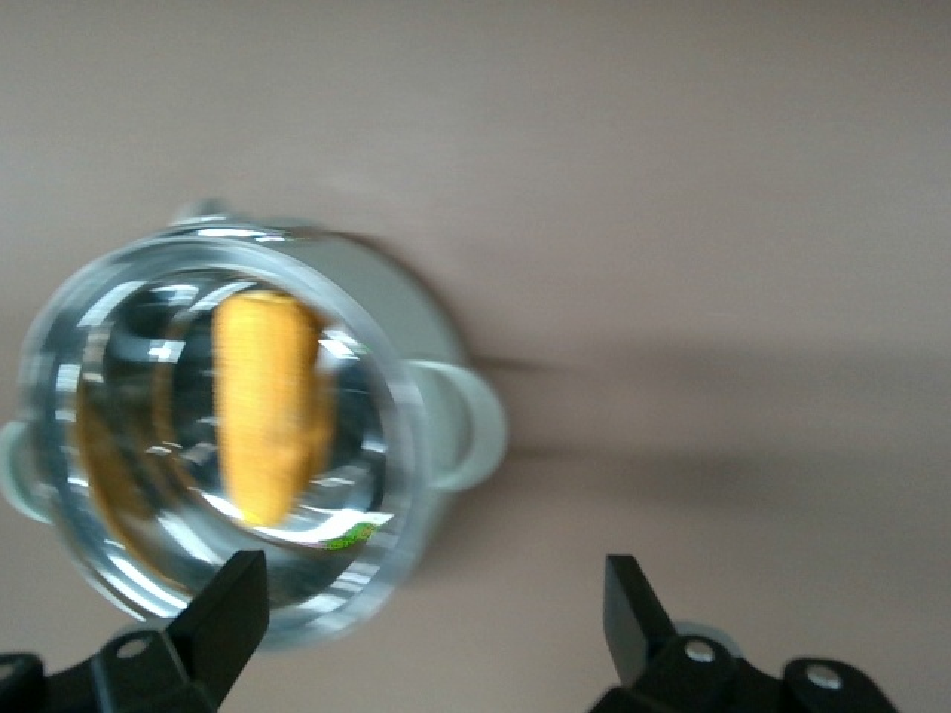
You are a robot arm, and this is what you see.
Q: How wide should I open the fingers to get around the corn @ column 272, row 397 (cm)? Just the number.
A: 7.1
